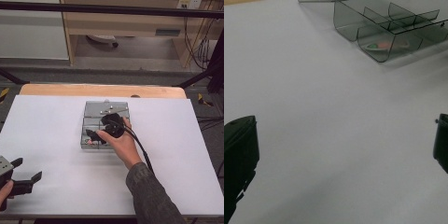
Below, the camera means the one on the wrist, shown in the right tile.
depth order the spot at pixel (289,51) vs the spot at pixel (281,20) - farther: spot at pixel (281,20)
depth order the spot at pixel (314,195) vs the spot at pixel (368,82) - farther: spot at pixel (368,82)
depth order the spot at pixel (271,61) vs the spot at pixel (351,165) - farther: spot at pixel (271,61)
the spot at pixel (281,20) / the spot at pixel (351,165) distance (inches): 11.1
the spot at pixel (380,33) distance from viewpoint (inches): 9.9
